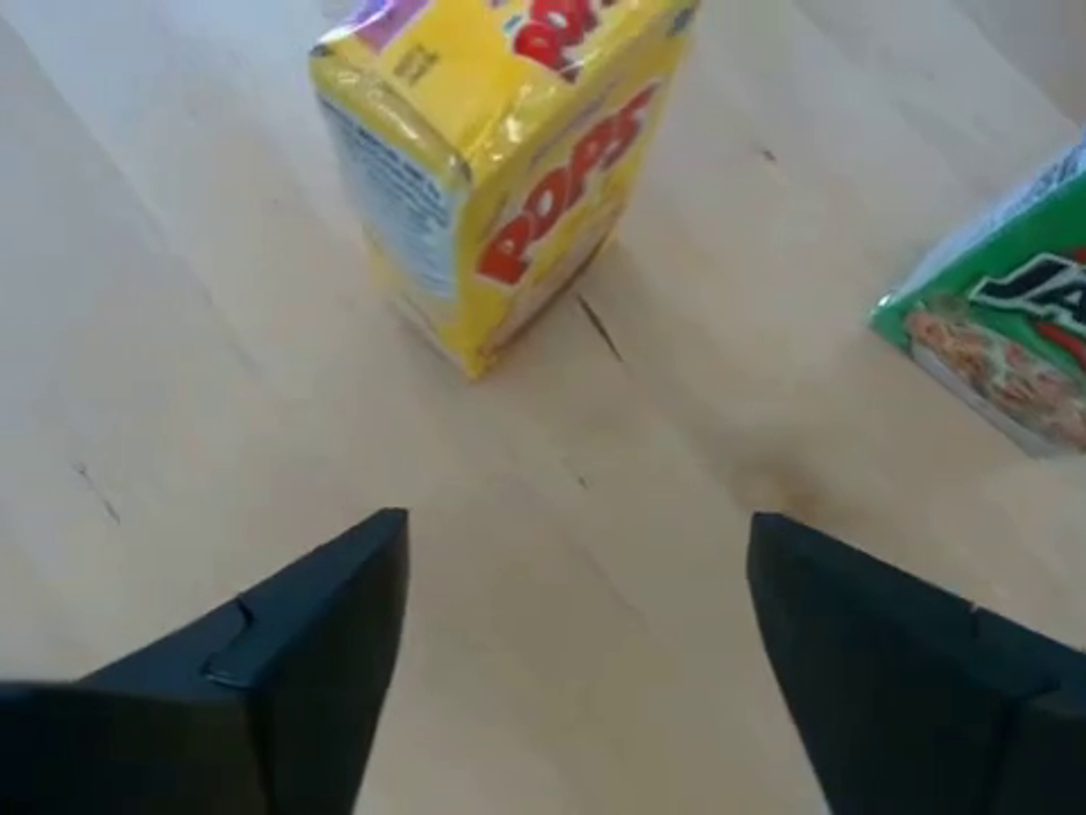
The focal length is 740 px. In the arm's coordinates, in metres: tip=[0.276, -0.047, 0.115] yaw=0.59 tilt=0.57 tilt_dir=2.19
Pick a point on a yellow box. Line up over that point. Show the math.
Yellow box: pixel (489, 93)
Spot straight below the gripper: (550, 564)
Offset right in the picture ~ -0.013 m
Offset up in the picture ~ 0.076 m
Picture right, in the arm's axes = (cos(yaw), sin(yaw)) = (cos(0.59), sin(0.59)) = (0.831, 0.556)
Picture up, in the arm's axes = (-sin(yaw), cos(yaw)) = (-0.556, 0.831)
Move = offset right * picture right + offset up * picture up = -0.013 * (0.831, 0.556) + 0.076 * (-0.556, 0.831) = (-0.053, 0.056) m
Goal = tip + move = (0.276, -0.047) + (-0.053, 0.056) = (0.223, 0.009) m
Distance to move = sqrt((-0.053)**2 + 0.056**2) = 0.077 m
Already lined up (within 0.02 m)? 0.077 >= 0.02, so no
